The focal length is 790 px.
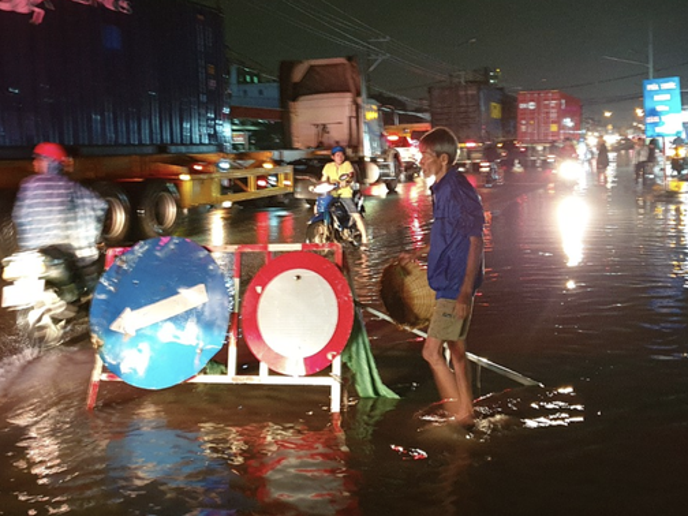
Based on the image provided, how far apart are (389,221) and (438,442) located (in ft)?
45.9

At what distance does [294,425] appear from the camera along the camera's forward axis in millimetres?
5127

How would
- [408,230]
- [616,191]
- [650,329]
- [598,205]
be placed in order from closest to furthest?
[650,329] → [408,230] → [598,205] → [616,191]

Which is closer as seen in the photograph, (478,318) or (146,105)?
(478,318)

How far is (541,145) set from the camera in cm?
5854

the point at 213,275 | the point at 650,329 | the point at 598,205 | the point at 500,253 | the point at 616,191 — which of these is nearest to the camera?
the point at 213,275

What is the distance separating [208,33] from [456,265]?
626 inches

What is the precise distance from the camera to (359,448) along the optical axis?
184 inches

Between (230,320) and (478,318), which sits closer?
(230,320)

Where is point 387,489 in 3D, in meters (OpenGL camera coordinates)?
(0.22, -1.20, -4.10)

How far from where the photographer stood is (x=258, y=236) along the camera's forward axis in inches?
622

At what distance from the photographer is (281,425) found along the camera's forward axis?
5135 millimetres

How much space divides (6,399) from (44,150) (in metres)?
2.26

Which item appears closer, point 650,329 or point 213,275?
point 213,275

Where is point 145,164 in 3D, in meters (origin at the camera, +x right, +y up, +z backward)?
(-4.22, 1.99, -16.79)

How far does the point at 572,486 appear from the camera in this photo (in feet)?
13.4

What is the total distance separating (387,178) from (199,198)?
1143 cm

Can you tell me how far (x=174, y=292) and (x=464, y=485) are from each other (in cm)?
233

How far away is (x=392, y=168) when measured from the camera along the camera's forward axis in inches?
1132

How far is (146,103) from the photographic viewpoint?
16.8 m

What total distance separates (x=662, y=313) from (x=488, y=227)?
28.6 feet

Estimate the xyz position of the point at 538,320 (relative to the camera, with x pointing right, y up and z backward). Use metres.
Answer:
(1.96, -0.62, -7.94)

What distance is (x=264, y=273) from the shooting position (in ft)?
17.6
